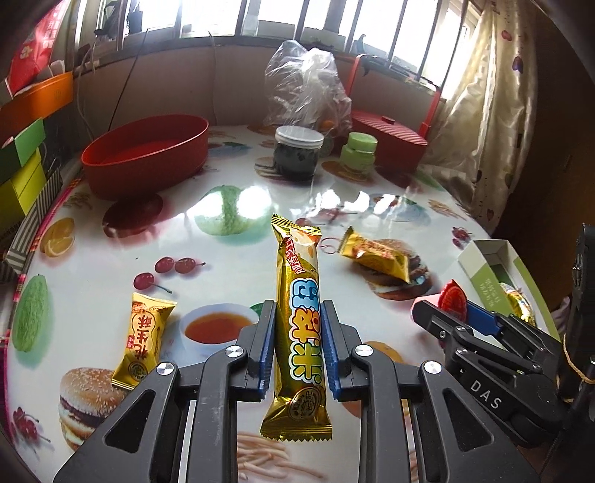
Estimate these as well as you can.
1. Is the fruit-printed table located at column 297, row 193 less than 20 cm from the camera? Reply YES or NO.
NO
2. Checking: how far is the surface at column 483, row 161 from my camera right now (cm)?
50.5 cm
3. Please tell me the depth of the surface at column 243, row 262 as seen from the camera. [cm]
20.2 cm
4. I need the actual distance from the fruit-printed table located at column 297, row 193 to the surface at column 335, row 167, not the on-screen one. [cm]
12.4 cm
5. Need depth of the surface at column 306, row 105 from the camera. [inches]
13.1 in
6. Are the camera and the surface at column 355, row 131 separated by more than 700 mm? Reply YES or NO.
NO
